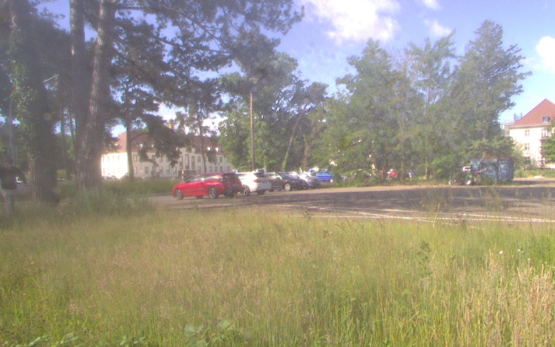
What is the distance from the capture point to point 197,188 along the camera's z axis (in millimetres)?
24485

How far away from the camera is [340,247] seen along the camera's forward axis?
579cm

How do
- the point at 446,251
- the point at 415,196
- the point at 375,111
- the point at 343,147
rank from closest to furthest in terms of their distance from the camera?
the point at 446,251, the point at 415,196, the point at 343,147, the point at 375,111

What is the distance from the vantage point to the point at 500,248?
427cm

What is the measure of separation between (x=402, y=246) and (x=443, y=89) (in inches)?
1006

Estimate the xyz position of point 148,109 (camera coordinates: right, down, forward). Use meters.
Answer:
(-12.73, -6.16, 43.36)

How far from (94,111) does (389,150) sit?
23218 mm

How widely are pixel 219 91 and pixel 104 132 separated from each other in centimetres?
534

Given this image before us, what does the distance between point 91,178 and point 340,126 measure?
19.6 m

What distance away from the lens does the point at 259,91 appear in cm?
1955

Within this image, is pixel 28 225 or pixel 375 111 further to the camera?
pixel 375 111

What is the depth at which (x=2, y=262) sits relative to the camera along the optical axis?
5.75 metres

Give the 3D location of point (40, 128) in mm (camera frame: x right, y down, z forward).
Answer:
(-7344, -1347, 13827)

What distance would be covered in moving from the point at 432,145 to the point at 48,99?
76.0 feet

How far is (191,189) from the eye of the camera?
81.1ft

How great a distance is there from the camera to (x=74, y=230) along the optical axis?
8.63 m

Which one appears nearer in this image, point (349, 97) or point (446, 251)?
point (446, 251)

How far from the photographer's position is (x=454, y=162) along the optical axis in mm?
27650

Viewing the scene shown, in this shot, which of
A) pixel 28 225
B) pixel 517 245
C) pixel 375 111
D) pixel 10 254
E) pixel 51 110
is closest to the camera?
pixel 517 245

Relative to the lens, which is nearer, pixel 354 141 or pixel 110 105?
pixel 110 105

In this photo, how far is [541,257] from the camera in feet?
13.5

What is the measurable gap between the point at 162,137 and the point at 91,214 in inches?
1210

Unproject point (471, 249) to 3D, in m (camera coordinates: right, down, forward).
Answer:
(2.30, 0.86, 4.82)
